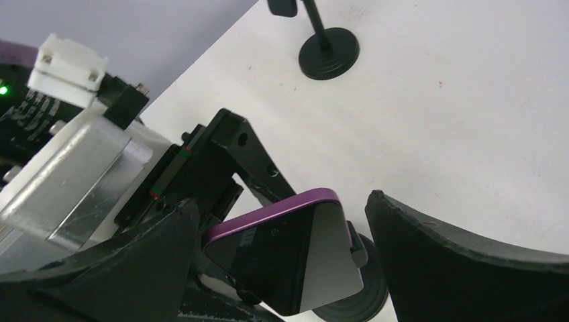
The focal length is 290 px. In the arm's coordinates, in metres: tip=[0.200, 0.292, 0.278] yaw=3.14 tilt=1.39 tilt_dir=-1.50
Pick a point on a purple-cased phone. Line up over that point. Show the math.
Purple-cased phone: at (321, 194)
Going straight down, the gripper lands at: (363, 269)
Gap right in the picture ≈ 0.020 m, after correcting for the viewing angle (in raw pixels, the point is left of the landing spot)
Gap up in the picture ≈ 0.000 m
Picture right, in the arm's axes = (cos(yaw), sin(yaw)) = (cos(3.14), sin(3.14)) = (-1.000, 0.002)
Picture up, in the arm's axes = (-sin(yaw), cos(yaw)) = (-0.002, -1.000)
Move = gap right * picture right + gap up * picture up = 0.020 * (-1.000, 0.002) + 0.000 * (-0.002, -1.000) = (-0.020, 0.000) m
Target = tip + move = (0.200, 0.292) + (-0.020, 0.000) = (0.180, 0.292) m
Distance to move = sqrt((-0.020)^2 + 0.000^2) = 0.02000 m
Lined up already (within 0.02 m)? 0.02000 >= 0.02, so no
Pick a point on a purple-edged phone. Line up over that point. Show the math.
Purple-edged phone: at (279, 247)
Going straight down, the gripper lands at: (363, 269)
Gap right in the picture ≈ -0.009 m
Gap up in the picture ≈ -0.021 m, after correcting for the viewing angle (in raw pixels, the point is above the landing spot)
Picture right, in the arm's axes = (cos(yaw), sin(yaw)) = (cos(3.14), sin(3.14)) = (-1.000, 0.002)
Picture up, in the arm's axes = (-sin(yaw), cos(yaw)) = (-0.002, -1.000)
Move = gap right * picture right + gap up * picture up = -0.009 * (-1.000, 0.002) + (-0.021) * (-0.002, -1.000) = (0.009, 0.021) m
Target = tip + move = (0.200, 0.292) + (0.009, 0.021) = (0.209, 0.313) m
Distance to move = sqrt(0.009^2 + 0.021^2) = 0.023 m
Lined up already (within 0.02 m)? 0.023 >= 0.02, so no
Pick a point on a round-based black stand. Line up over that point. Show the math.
Round-based black stand: at (325, 62)
Going straight down, the gripper lands at: (363, 269)
Gap right in the picture ≈ -0.018 m
Gap up in the picture ≈ 0.347 m
Picture right, in the arm's axes = (cos(yaw), sin(yaw)) = (cos(3.14), sin(3.14)) = (-1.000, 0.002)
Picture up, in the arm's axes = (-sin(yaw), cos(yaw)) = (-0.002, -1.000)
Move = gap right * picture right + gap up * picture up = -0.018 * (-1.000, 0.002) + 0.347 * (-0.002, -1.000) = (0.017, -0.347) m
Target = tip + move = (0.200, 0.292) + (0.017, -0.347) = (0.217, -0.055) m
Distance to move = sqrt(0.017^2 + (-0.347)^2) = 0.347 m
Lined up already (within 0.02 m)? 0.347 >= 0.02, so no
